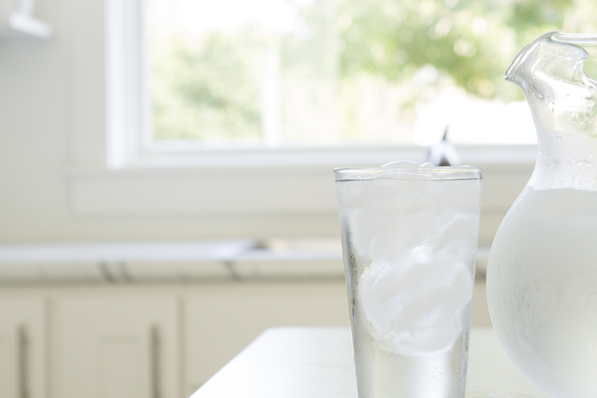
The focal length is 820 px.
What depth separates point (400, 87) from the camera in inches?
83.9

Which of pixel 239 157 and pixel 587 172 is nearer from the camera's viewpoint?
pixel 587 172

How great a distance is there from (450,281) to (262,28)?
1.84 metres

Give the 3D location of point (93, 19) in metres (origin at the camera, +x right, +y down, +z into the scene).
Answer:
(-0.50, -0.44, 2.05)

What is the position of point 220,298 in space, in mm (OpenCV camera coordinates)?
(-138, 179, 1504)

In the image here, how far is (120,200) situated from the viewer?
6.69 feet

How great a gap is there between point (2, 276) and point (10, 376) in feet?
0.59

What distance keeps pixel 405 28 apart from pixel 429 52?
90mm

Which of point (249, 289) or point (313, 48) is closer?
point (249, 289)

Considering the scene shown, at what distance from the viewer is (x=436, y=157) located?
4.68 ft

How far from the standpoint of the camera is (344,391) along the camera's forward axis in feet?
1.79

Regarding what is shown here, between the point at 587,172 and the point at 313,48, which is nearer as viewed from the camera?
the point at 587,172

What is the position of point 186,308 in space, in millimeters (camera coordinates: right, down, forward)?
(-200, 197, 1513)

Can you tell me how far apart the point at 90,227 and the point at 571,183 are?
1.76m

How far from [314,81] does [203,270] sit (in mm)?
824

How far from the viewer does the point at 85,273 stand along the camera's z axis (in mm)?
1533

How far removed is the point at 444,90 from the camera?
2110 mm

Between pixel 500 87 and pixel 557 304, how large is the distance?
176 centimetres

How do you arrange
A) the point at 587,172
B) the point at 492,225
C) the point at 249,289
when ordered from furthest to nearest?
the point at 492,225 → the point at 249,289 → the point at 587,172

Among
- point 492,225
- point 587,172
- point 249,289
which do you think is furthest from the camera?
point 492,225

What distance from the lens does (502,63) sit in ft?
6.86

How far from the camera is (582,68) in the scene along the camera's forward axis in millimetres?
436

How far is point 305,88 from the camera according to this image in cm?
217
